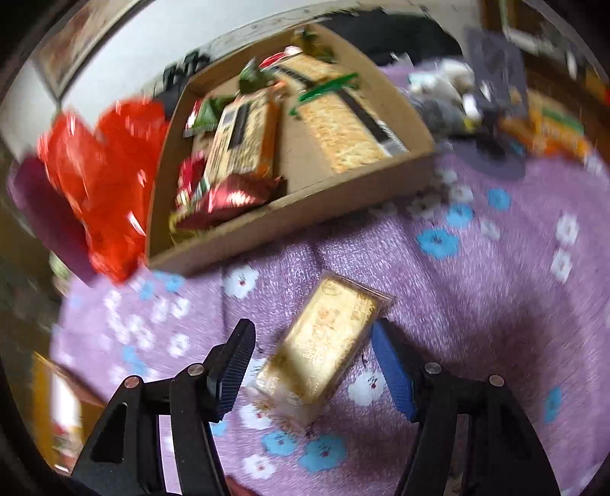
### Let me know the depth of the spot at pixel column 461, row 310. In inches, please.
Depth: 4.3 in.

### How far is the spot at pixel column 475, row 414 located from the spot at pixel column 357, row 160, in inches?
Approximately 5.3 in.

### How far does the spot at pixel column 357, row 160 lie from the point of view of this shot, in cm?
Close to 12.4 cm.

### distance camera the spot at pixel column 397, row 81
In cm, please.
I'd say 24.2 cm.

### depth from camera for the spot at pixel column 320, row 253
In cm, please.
The spot at pixel column 320, row 253 sits about 14.4 cm away.

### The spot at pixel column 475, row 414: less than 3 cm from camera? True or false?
False.

